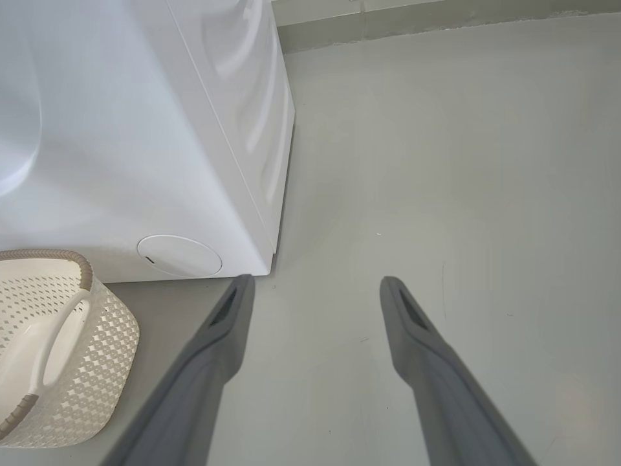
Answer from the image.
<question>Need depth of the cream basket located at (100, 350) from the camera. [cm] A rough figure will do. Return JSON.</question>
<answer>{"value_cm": 35}</answer>
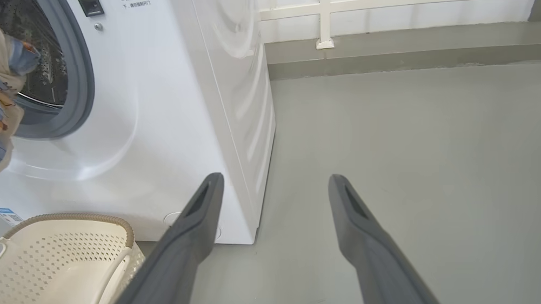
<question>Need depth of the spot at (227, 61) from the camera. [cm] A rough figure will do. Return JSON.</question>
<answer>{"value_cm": 37}</answer>
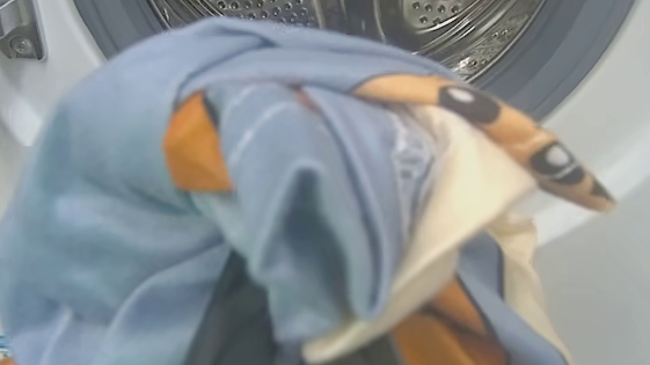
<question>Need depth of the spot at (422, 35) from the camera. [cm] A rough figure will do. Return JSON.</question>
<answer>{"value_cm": 66}</answer>
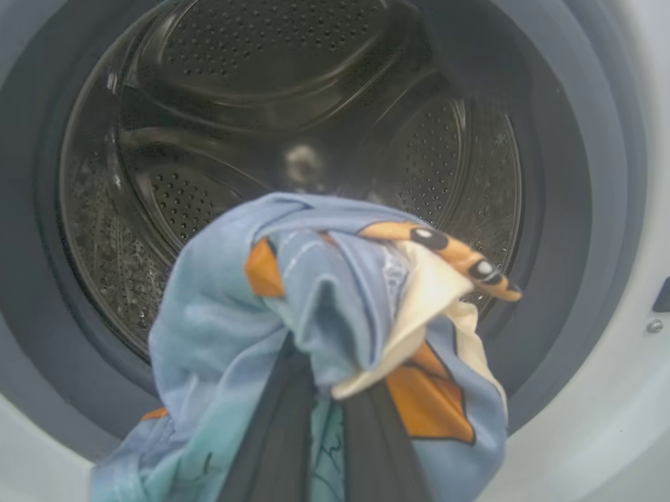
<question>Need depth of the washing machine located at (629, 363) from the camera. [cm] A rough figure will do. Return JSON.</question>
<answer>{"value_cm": 20}</answer>
